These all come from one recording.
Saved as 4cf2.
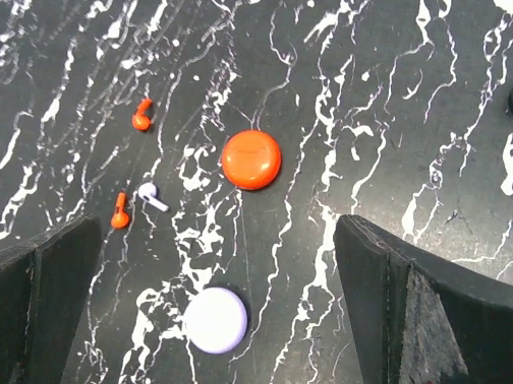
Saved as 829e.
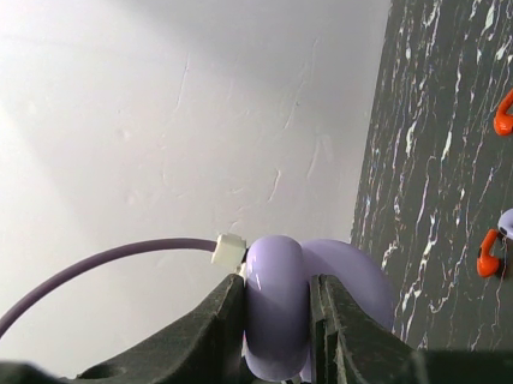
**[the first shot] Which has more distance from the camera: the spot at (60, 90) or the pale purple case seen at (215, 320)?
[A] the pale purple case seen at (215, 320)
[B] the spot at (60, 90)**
B

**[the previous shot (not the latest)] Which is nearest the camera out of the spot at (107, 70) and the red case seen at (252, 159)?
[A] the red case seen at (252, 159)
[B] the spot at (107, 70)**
A

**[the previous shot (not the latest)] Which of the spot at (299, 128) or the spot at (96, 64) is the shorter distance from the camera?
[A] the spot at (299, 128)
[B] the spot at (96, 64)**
A

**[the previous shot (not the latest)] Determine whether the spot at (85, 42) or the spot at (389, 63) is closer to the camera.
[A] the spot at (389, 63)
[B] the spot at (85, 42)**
A

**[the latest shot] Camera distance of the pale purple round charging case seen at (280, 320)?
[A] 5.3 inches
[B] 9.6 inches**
A

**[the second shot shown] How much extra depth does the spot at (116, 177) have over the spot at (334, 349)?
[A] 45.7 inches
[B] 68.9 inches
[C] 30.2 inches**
C

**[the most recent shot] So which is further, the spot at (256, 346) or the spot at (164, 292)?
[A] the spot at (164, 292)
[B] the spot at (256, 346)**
A

